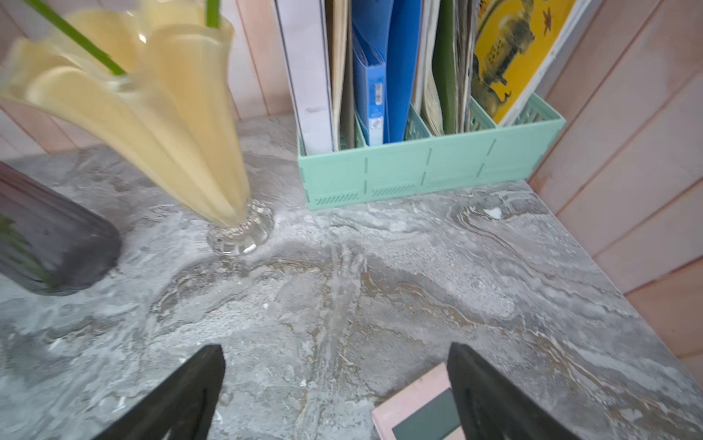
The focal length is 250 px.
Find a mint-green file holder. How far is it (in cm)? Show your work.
Pixel: (426, 164)
Edge pixels: (299, 168), (560, 129)
Span in the image = √((560 − 299)² + (168 − 129)²) = 264 px
Actual span ≈ 32.4 cm
Depth = focal length × actual span / span in the image = 250 × 32.4 / 264 = 30.7 cm
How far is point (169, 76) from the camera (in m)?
0.160
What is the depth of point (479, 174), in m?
0.339
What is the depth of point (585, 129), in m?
0.304
